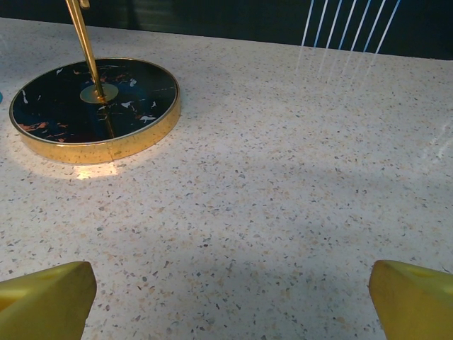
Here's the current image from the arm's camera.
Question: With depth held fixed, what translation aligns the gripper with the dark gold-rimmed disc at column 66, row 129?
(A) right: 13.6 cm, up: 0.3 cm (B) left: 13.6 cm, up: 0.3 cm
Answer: B

